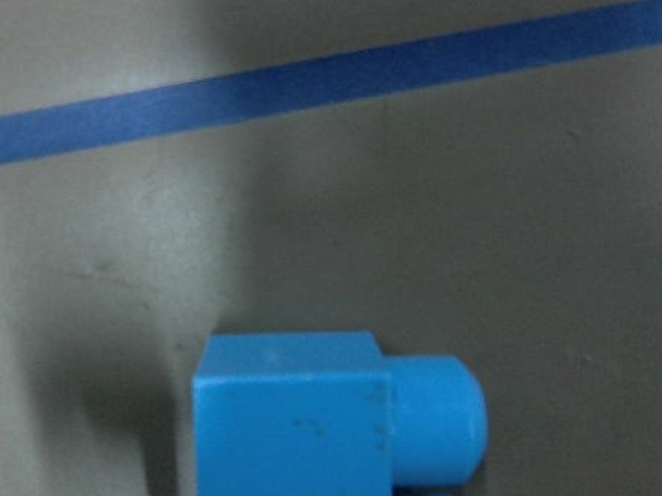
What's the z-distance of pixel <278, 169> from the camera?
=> 151 millimetres from the camera.
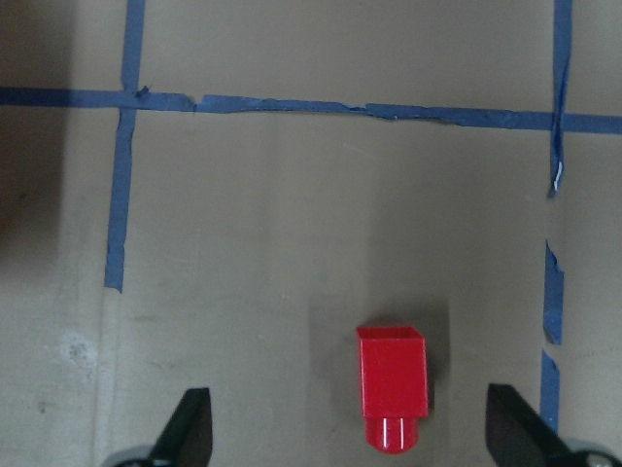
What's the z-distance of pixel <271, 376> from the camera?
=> 245 millimetres from the camera.
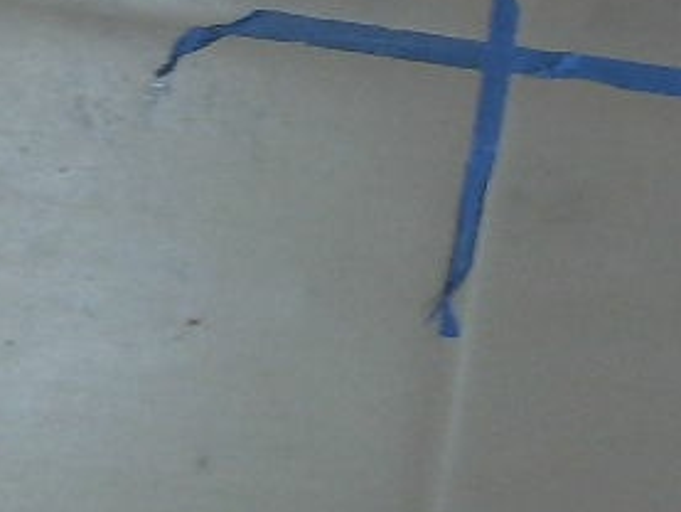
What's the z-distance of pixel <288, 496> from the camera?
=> 440 millimetres from the camera.
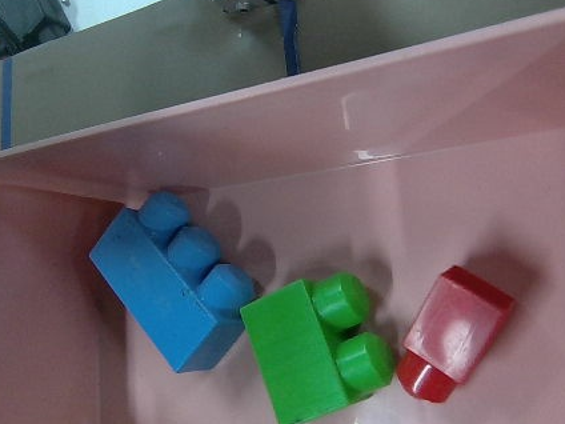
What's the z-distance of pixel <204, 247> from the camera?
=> 344 millimetres from the camera.
